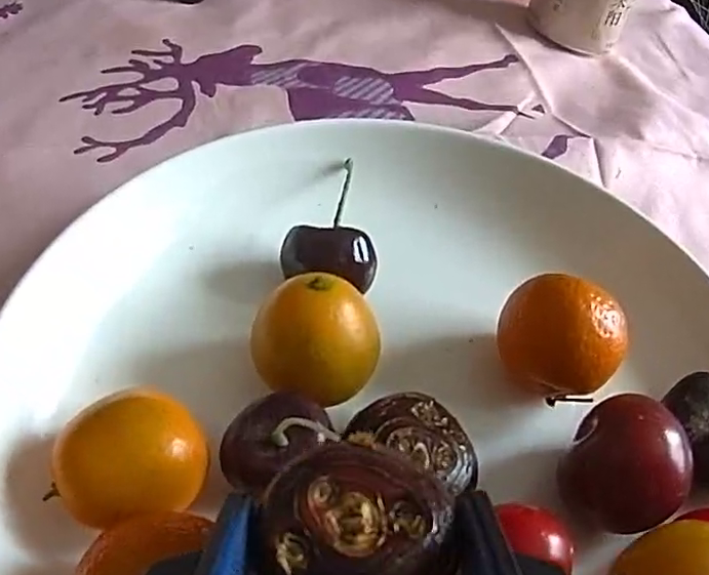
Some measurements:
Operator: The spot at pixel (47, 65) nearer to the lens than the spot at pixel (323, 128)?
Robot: no
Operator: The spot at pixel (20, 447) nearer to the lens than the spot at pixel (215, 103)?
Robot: yes
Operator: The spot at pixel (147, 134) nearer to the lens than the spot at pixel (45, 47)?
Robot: yes
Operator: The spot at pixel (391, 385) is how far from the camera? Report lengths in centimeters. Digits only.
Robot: 19.4
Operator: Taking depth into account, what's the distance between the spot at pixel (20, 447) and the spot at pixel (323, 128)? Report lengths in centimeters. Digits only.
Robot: 14.9
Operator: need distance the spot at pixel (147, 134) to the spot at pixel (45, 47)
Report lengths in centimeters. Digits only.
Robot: 11.9
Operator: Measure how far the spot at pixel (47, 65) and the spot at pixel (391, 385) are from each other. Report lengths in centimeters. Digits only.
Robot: 25.0
